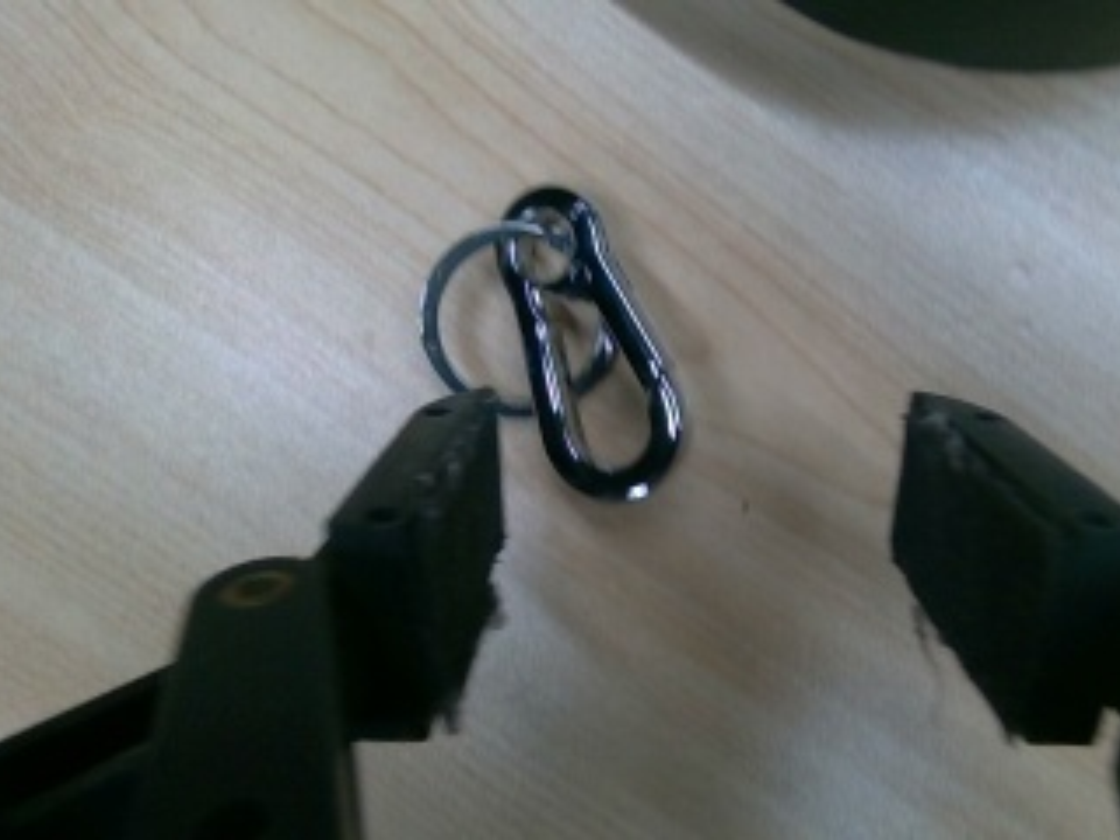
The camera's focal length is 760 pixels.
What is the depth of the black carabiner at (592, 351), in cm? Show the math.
True span ~ 5.1 cm
Edges: (546, 187), (635, 500)
Span in pixels = sqrt((635 - 546)**2 + (500 - 187)**2) = 325 px
Depth = focal length * true span / span in pixels = 760 * 5.1 / 325 = 11.9 cm
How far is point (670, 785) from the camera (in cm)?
12.8
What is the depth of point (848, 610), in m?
0.124
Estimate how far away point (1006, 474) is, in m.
0.078
